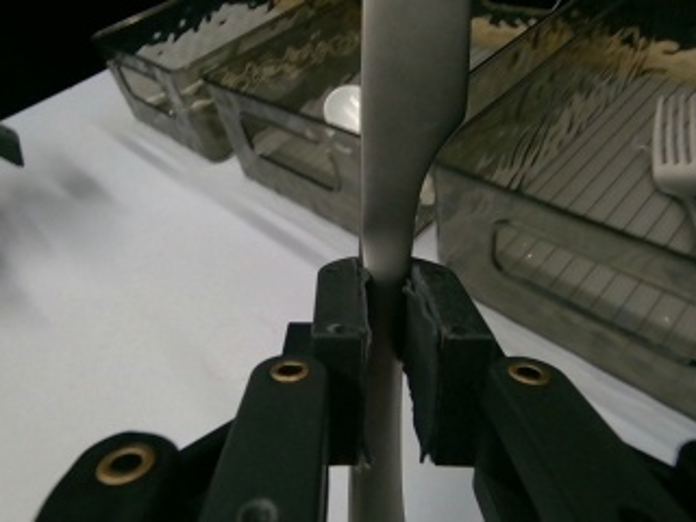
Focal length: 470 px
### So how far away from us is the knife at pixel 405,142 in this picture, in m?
Around 0.089 meters

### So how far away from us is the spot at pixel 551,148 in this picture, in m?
Around 0.285 meters

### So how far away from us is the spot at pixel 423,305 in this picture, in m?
Around 0.083 meters

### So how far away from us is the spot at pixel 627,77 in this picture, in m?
Around 0.327 meters

